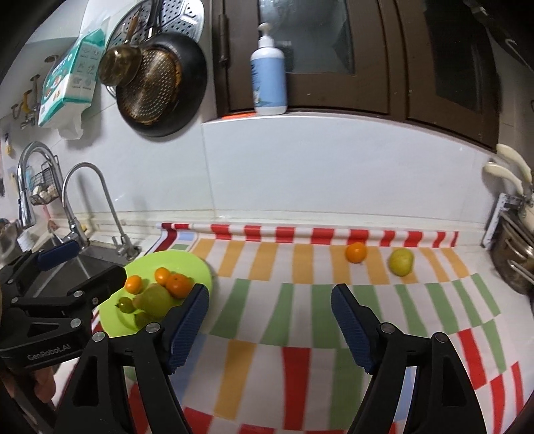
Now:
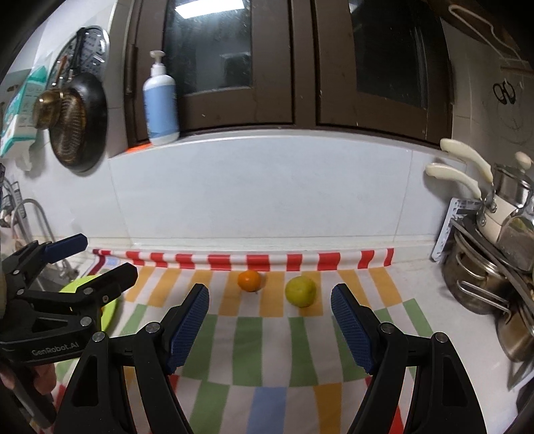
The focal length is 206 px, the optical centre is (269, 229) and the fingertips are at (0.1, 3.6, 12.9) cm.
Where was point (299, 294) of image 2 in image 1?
[405, 263]
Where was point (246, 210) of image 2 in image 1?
[353, 187]
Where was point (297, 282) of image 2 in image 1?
[402, 253]
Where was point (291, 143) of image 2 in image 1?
[390, 132]
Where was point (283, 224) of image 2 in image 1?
[382, 202]
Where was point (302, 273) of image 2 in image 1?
[392, 248]
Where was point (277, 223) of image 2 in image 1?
[377, 202]
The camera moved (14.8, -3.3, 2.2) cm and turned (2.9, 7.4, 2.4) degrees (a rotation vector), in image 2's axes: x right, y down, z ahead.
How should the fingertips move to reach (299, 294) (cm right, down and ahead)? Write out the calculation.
Match in image 1: (405, 263)
Lens distortion: too large to triangulate
Estimated depth ≈ 29.5 cm
Right of the camera ≈ 4.5 cm
Down from the camera ≈ 9.6 cm
From the fingertips = (right, down, depth) - fingertips = (4.5, 9.6, 29.5) - (0.1, 3.6, 12.9) = (4.4, 6.0, 16.6) cm
Is that point where the fingertips would close? no
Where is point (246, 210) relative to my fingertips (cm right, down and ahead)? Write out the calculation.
Match in image 1: (353, 187)
Lens distortion: too large to triangulate
Estimated depth ≈ 36.1 cm
Right of the camera = (x - centre x) × depth / focal length = (246 - 269) × 36.1 / 206 = -4.0 cm
Down from the camera = (y - centre y) × depth / focal length = (210 - 229) × 36.1 / 206 = -3.3 cm
From the fingertips = (right, down, depth) - fingertips = (-4.0, -3.3, 36.1) - (0.1, 3.6, 12.9) = (-4.1, -6.9, 23.2) cm
Is that point where the fingertips would close? no
